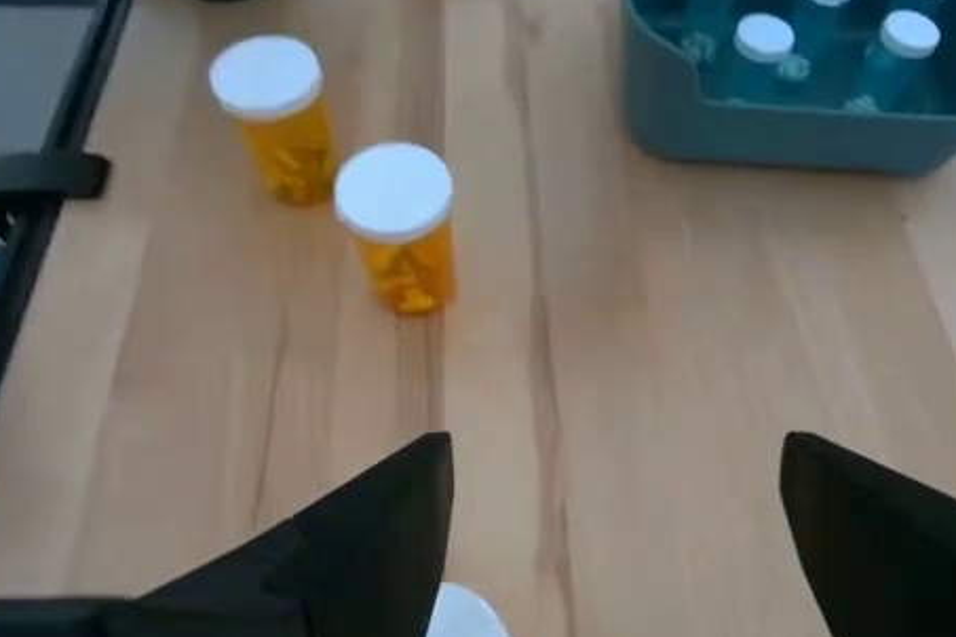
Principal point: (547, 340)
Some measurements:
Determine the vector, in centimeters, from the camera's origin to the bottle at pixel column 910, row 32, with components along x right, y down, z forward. 17.3, -14.7, 32.3
